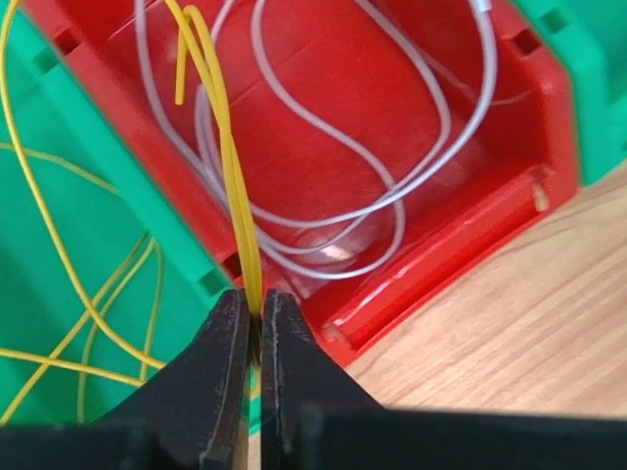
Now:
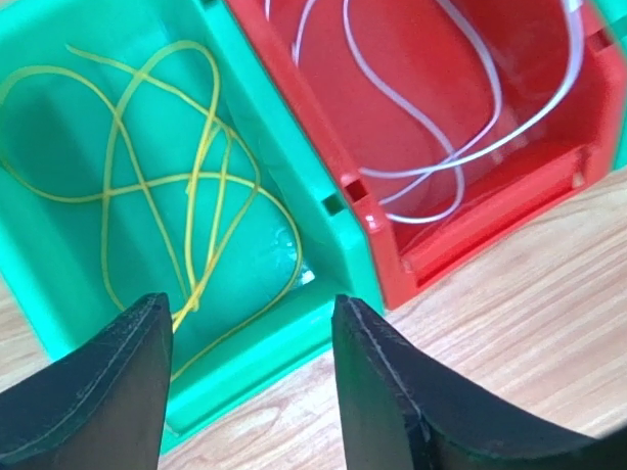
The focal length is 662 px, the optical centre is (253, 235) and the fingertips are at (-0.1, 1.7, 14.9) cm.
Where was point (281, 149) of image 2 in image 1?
[149, 227]
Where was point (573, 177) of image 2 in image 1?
[535, 200]
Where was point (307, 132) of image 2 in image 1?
[172, 202]
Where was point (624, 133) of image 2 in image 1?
[583, 146]
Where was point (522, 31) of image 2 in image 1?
[450, 34]
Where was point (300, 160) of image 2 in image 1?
[169, 237]
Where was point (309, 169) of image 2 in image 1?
[180, 245]
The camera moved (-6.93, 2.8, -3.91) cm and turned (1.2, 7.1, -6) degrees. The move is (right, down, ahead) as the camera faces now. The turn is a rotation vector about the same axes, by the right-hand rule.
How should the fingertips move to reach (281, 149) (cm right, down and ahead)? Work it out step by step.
In image 1: (149, 227)
Lens distortion: small
Without the rotation = (149, 227) rotated by (-1.2, -7.1, 6) degrees = (64, 225)
Parallax in x = 64 − 281 = -217 px
Pixels from centre = 64 − 253 = -189 px
Depth = (focal length × move right − pixels from centre × move ahead) / parallax = (662 × (-6.93) − (-189) × (-3.91)) / (-217) = (-4587.66 − 738.99) / (-217) = -5326.65 / (-217) = 24.5 cm
Right of the camera = (x − centre x) × depth / focal length = (281 − 253) × 24.5 / 662 = 1.0 cm
Down from the camera = (y − centre y) × depth / focal length = (149 − 235) × 24.5 / 662 = -3.2 cm
From the fingertips = (right, down, depth) − fingertips = (1.0, -3.2, 24.5) − (-0.1, 1.7, 14.9) = (1.1, -4.9, 9.6) cm
Between the fingers? no
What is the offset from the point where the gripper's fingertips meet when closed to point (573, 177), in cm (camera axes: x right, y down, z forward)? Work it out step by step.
In image 1: (535, 200)
Lens distortion: small
Without the rotation = (535, 200) rotated by (-1.2, -7.1, 6) degrees = (444, 239)
Parallax in x = 444 − 573 = -129 px
Pixels from centre = 444 − 253 = 191 px
Depth = (focal length × move right − pixels from centre × move ahead) / parallax = (662 × (-6.93) − 191 × (-3.91)) / (-129) = (-4587.66 − (-746.81)) / (-129) = -3840.85 / (-129) = 29.8 cm
Right of the camera = (x − centre x) × depth / focal length = (573 − 253) × 29.8 / 662 = 14.4 cm
Down from the camera = (y − centre y) × depth / focal length = (177 − 235) × 29.8 / 662 = -2.6 cm
From the fingertips = (right, down, depth) − fingertips = (14.4, -2.6, 29.8) − (-0.1, 1.7, 14.9) = (14.5, -4.3, 14.9) cm
Between the fingers? no
